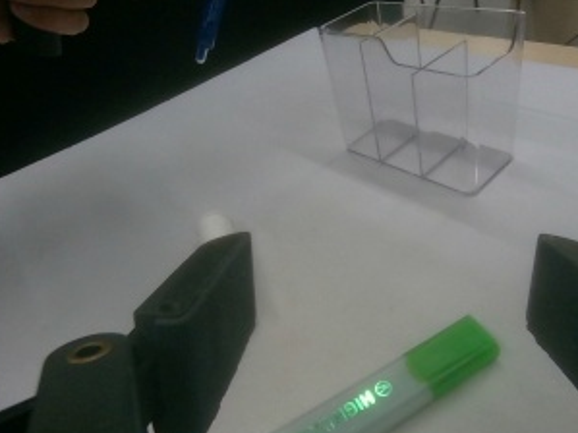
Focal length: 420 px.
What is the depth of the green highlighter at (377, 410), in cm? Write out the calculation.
Real span ≈ 2.4 cm
Edge pixels: (359, 381), (389, 430)
Apparent span = √((389 − 359)² + (430 − 381)²) = 57 px
Distance from the camera = focal length × real span ÷ apparent span = 420 × 2.4 ÷ 57 = 17.7 cm
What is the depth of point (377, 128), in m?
0.314
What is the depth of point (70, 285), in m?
0.297
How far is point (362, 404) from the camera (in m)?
0.181
